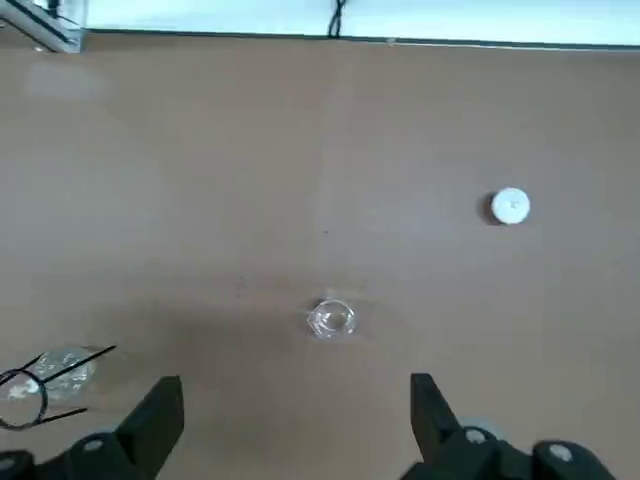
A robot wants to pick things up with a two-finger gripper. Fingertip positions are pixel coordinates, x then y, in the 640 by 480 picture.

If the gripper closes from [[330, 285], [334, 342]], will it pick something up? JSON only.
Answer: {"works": true}

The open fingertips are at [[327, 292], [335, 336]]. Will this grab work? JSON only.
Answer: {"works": true}

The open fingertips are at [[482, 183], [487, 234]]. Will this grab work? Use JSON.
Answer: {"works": false, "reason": "slips"}

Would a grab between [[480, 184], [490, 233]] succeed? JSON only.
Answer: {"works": false, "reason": "slips"}

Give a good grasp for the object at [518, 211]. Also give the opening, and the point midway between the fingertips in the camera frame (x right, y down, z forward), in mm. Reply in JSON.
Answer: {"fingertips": [[499, 183], [511, 230]], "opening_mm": 72, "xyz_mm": [276, -52, 576]}

